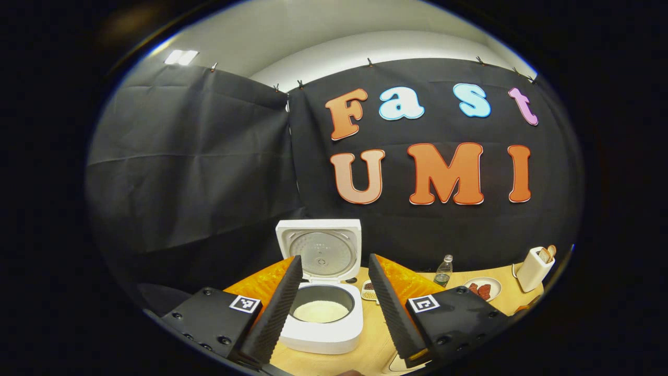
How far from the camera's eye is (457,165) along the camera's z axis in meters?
0.575

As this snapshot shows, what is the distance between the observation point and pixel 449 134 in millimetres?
584

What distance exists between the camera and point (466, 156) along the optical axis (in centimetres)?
54.6

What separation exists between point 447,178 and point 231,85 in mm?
1320

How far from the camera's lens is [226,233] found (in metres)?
0.643

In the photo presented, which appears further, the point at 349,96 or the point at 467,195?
the point at 349,96

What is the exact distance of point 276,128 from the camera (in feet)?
3.489

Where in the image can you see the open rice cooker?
[324, 318]

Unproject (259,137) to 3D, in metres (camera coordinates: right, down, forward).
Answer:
(-0.459, -0.370, 0.914)

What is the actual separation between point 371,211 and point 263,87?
1226mm

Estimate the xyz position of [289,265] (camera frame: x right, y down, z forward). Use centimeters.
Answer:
(-3.8, 7.3, 12.6)

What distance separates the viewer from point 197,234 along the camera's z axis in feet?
1.647

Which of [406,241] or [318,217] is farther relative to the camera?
[318,217]

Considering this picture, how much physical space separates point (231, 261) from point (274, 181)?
0.588m

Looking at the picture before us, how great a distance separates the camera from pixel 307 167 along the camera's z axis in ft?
3.730

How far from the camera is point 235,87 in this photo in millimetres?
716

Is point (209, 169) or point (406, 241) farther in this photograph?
point (406, 241)

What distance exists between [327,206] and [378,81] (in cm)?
94.2
